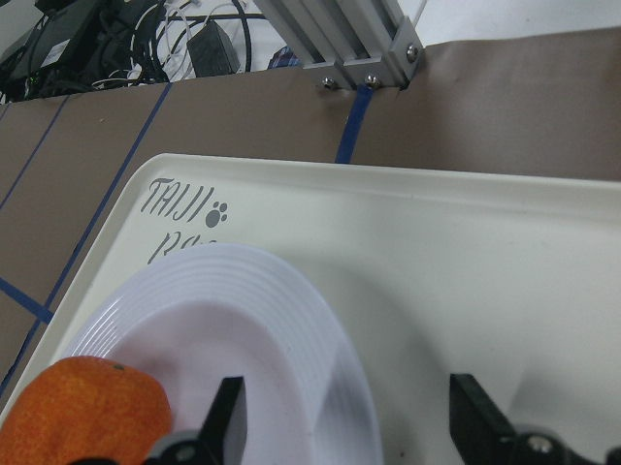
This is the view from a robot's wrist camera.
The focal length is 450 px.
so is the plate at (212,312) left of the tool tip or what yes
Find the offset of the orange at (89,406) from the fingertip point, expressed in the gripper frame. Round it. The orange at (89,406) is 10cm left, 2cm down and 2cm forward.
